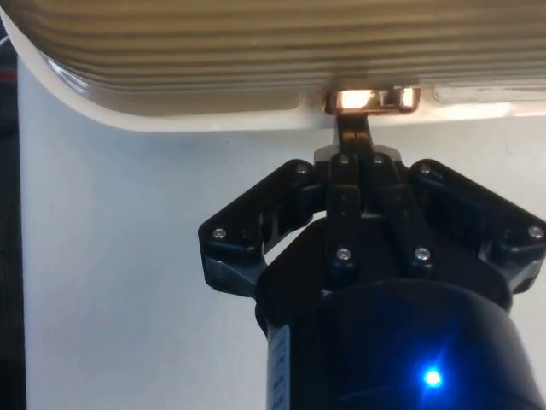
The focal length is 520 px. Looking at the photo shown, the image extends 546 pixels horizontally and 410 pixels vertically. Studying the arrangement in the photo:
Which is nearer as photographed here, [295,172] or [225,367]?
[295,172]

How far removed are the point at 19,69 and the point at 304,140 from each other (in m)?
0.236

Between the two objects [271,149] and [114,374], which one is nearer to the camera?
[271,149]

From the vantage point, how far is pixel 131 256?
46.3 centimetres

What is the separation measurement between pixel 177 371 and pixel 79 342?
96 millimetres

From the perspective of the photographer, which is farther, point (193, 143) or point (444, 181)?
point (193, 143)

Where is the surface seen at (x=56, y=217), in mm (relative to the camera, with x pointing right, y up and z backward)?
(-190, -3, -455)

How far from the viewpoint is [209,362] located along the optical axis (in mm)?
498

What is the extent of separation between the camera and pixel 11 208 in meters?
1.245

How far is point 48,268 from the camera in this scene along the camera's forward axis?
472 mm

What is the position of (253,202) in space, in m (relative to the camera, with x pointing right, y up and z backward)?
(-0.007, 0.004, -0.168)

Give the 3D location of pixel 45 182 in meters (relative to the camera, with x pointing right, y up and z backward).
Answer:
(-0.195, 0.027, -0.445)

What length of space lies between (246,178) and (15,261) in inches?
41.43

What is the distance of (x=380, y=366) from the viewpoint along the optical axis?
0.346ft

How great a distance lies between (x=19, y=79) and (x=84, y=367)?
27.1cm

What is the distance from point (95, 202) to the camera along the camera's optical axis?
448 mm

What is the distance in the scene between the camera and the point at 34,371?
1.673 ft

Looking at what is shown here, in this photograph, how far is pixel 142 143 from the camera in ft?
1.411

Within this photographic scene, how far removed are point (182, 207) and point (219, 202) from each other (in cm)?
3.2

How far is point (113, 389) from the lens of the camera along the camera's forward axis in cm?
51.2

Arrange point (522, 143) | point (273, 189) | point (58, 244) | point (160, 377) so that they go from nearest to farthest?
point (273, 189) → point (522, 143) → point (58, 244) → point (160, 377)

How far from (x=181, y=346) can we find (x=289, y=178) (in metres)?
0.356

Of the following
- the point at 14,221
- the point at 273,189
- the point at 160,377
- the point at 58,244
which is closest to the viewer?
the point at 273,189
